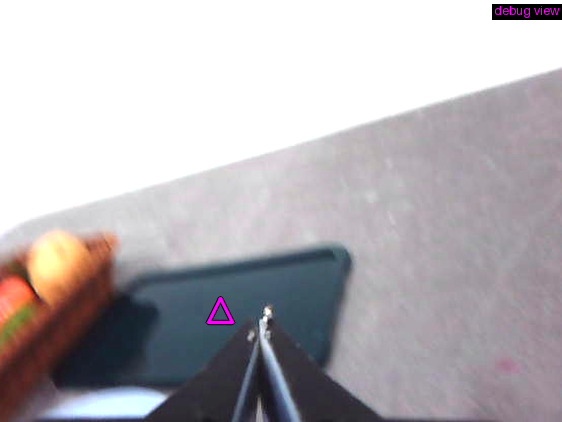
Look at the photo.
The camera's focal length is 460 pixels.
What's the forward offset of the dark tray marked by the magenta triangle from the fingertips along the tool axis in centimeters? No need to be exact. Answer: 26cm
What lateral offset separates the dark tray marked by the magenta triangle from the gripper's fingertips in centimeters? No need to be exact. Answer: 4cm to the left
